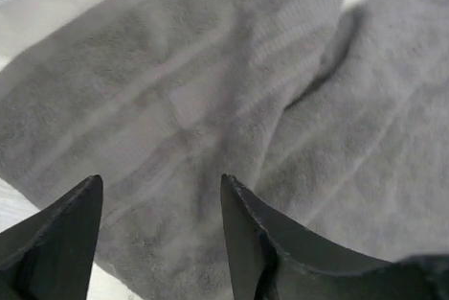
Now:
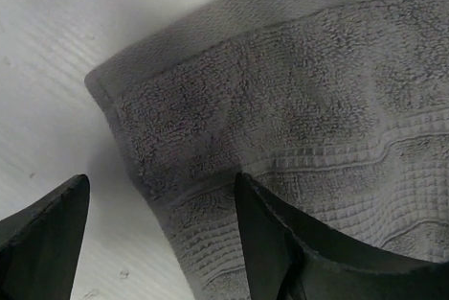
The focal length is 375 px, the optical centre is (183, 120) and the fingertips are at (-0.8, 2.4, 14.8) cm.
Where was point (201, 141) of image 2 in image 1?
[27, 138]
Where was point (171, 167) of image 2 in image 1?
[16, 158]
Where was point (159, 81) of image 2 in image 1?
out of view
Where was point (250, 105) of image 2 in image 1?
[45, 110]
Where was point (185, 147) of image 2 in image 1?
[19, 144]
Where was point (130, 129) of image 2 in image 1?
out of view
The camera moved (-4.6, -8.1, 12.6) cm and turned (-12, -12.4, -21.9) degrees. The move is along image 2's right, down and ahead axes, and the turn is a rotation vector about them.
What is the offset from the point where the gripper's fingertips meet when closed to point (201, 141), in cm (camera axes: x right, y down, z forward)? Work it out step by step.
Same point in image 1: (27, 138)
Lens distortion: small
Corrected for the turn = (27, 138) rotated by (12, 12.4, 21.9) degrees = (130, 19)
Parallax in y = 19 - 141 = -122 px
Pixels from centre = 19 - 120 = -101 px
Depth = (focal length · move down - pixels from centre · move ahead) / parallax = (375 · (-8.1) - (-101) · 12.6) / (-122) = (-3037.5 - (-1272.6)) / (-122) = -1764.9 / (-122) = 14.5 cm
Right of the camera = (x - centre x) · depth / focal length = (201 - 183) · 14.5 / 375 = 0.7 cm
Down from the camera = (y - centre y) · depth / focal length = (141 - 120) · 14.5 / 375 = 0.8 cm
Offset = (right, down, depth) - fingertips = (0.7, 0.8, 14.5) - (-0.8, 2.4, 14.8) = (1.5, -1.6, -0.3) cm
Between the fingers? maybe
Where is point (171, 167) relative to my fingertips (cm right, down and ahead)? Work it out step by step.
Same point in image 1: (16, 158)
Lens distortion: small
Corrected for the turn = (16, 158) rotated by (12, 12.4, 21.9) degrees = (115, 34)
Parallax in y = 34 - 167 = -133 px
Pixels from centre = 34 - 120 = -86 px
Depth = (focal length · move down - pixels from centre · move ahead) / parallax = (375 · (-8.1) - (-86) · 12.6) / (-133) = (-3037.5 - (-1083.6)) / (-133) = -1953.9 / (-133) = 14.7 cm
Right of the camera = (x - centre x) · depth / focal length = (171 - 183) · 14.7 / 375 = -0.5 cm
Down from the camera = (y - centre y) · depth / focal length = (167 - 120) · 14.7 / 375 = 1.8 cm
Offset = (right, down, depth) - fingertips = (-0.5, 1.8, 14.7) - (-0.8, 2.4, 14.8) = (0.3, -0.6, -0.1) cm
Between the fingers? yes
